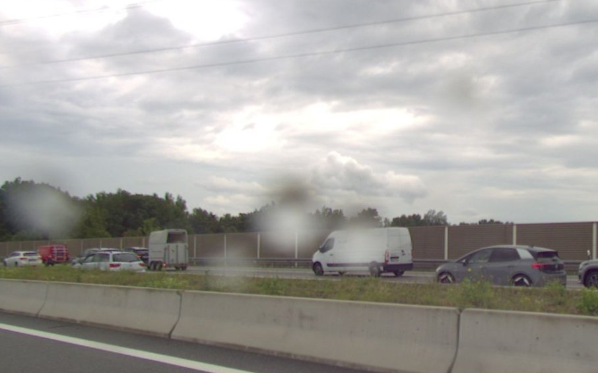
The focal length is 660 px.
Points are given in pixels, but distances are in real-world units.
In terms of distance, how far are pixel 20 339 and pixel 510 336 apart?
30.7 ft

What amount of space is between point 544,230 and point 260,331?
30031 mm

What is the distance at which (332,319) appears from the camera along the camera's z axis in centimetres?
861

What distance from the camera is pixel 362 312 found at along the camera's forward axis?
26.9ft

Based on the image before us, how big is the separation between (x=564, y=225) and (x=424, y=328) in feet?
101

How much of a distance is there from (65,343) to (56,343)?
16 centimetres

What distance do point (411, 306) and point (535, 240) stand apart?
31.2 meters

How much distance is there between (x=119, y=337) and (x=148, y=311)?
672 millimetres

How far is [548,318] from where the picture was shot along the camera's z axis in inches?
242

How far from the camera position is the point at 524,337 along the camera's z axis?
20.8 feet

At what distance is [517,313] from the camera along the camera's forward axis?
269 inches

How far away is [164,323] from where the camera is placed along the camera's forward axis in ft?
38.8

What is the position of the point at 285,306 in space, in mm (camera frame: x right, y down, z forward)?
(-173, 1648, 9398)

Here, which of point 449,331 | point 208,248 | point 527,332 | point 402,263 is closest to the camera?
point 527,332

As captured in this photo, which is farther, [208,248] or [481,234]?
[208,248]

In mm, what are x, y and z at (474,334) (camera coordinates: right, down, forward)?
(1893, 1545, 6821)

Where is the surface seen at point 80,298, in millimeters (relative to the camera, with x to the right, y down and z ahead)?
(-4538, 2327, 14722)

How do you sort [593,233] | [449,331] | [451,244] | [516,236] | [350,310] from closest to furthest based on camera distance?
[449,331], [350,310], [593,233], [516,236], [451,244]

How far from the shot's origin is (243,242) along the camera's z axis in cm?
5808

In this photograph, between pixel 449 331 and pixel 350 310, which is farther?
pixel 350 310

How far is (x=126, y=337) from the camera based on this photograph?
12373 mm

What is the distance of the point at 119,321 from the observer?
1305 cm

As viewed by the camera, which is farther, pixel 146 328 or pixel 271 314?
pixel 146 328
